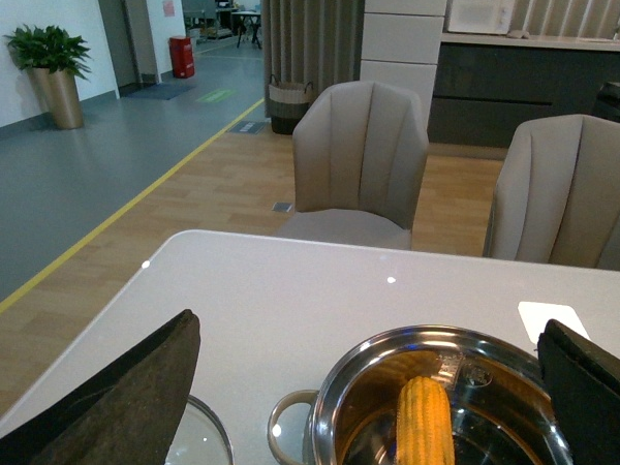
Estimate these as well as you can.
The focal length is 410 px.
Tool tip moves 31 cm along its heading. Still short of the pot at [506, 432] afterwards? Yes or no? No.
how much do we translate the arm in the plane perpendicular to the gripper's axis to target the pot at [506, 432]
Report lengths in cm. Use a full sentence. For a straight-on approach to the pot at [506, 432], shift the end effector 15.9 cm to the right and 28.1 cm down.
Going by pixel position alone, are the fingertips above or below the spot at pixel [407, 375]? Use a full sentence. In the camera image, the fingertips are above the spot at pixel [407, 375].
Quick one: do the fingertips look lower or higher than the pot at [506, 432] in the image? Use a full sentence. The fingertips are higher in the image.
